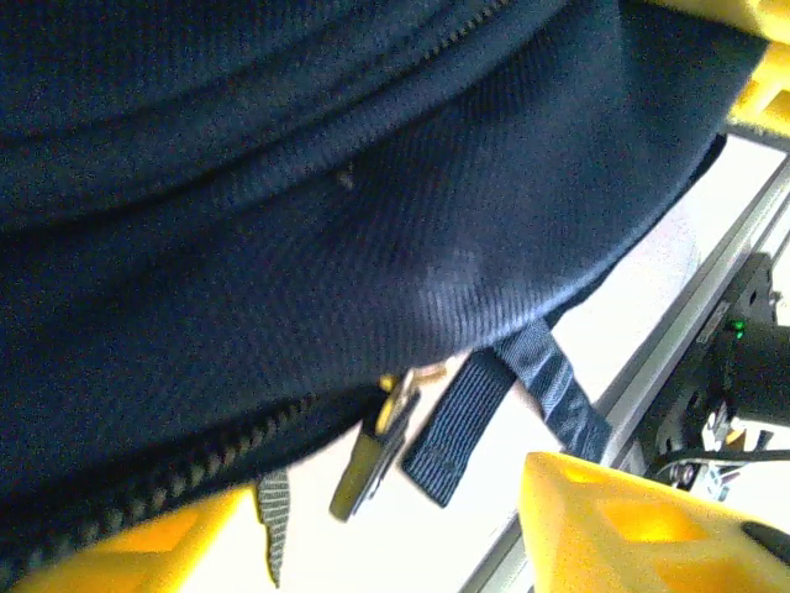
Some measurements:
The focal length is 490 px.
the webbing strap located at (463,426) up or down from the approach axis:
down
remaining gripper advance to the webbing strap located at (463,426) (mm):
60
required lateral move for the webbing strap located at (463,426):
right
